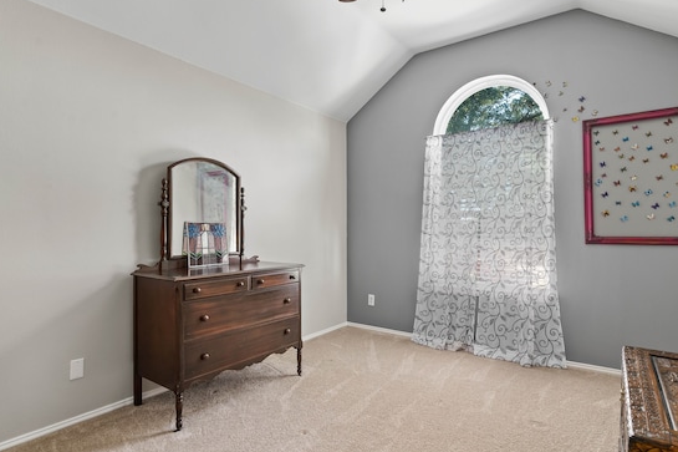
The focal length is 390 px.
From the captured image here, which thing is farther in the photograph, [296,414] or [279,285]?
[279,285]

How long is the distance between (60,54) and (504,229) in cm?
347

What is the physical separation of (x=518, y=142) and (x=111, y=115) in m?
3.16

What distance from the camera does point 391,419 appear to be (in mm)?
2392

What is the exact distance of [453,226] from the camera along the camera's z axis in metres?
3.78

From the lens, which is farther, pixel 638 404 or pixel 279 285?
pixel 279 285

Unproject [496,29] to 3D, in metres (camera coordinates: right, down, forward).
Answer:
(1.46, -1.82, 3.51)

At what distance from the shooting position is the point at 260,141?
3595mm

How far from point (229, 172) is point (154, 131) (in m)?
0.63

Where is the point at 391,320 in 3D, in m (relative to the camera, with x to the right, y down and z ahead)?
(0.57, 1.02, 4.26)

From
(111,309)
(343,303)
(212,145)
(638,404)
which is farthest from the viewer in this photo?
(343,303)

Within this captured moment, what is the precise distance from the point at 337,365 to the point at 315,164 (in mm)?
2020

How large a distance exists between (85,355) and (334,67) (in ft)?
9.80

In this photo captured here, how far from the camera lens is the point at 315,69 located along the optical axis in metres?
3.63

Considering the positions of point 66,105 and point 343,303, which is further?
point 343,303

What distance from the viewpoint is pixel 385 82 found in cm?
427

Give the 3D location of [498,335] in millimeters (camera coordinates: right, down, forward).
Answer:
(1430, 978, 3477)

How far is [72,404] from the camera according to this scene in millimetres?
2450

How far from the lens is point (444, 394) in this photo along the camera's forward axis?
2.72 metres

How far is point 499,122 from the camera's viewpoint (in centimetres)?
370

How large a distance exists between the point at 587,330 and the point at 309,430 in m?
2.38

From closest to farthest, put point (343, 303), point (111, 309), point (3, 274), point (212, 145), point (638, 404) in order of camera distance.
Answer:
point (638, 404) → point (3, 274) → point (111, 309) → point (212, 145) → point (343, 303)

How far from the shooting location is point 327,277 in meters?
4.34
